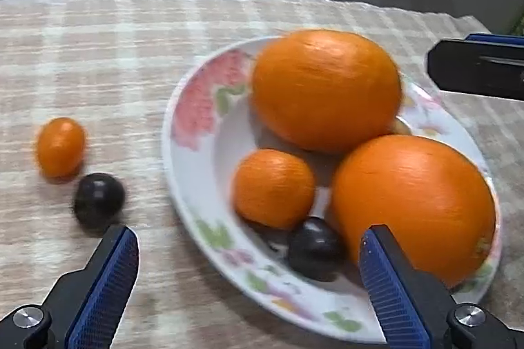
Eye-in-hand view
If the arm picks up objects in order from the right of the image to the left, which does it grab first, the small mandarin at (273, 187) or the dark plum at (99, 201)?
the small mandarin
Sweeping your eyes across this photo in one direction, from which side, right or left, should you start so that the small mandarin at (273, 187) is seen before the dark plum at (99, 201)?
right
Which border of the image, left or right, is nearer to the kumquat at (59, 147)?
left
